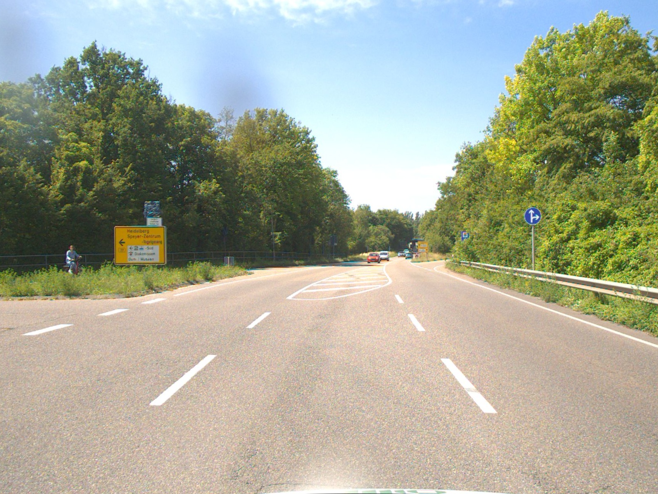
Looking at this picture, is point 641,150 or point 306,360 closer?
point 306,360

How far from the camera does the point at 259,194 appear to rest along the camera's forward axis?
64.2 m

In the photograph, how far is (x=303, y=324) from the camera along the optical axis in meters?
12.8

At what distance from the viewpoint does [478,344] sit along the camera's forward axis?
33.4 ft

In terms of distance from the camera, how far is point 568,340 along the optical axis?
10.7 metres

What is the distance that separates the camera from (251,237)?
67505 millimetres

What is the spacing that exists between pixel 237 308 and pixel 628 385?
33.9ft

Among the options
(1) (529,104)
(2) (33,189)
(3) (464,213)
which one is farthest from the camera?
(3) (464,213)

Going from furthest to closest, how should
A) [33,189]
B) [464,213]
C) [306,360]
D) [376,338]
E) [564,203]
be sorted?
1. [464,213]
2. [33,189]
3. [564,203]
4. [376,338]
5. [306,360]

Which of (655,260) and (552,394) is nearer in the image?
(552,394)

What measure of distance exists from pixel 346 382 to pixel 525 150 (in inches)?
1247

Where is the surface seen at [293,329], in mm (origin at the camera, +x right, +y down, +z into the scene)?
(-646, 1412, 12065)

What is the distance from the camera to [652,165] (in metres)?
19.8

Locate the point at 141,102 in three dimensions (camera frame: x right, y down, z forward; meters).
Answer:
(-12.65, -9.30, 45.45)

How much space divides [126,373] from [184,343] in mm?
2335

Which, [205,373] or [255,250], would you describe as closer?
[205,373]

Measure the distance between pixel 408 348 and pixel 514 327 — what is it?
3491 millimetres

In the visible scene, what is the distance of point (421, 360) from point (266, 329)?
13.3 ft

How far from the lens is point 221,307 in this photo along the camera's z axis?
16176 millimetres

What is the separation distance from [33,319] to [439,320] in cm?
824

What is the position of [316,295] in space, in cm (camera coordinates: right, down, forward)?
(-39, 142, 2044)

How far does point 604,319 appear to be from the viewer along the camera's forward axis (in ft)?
45.6

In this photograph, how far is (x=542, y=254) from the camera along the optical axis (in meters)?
24.3
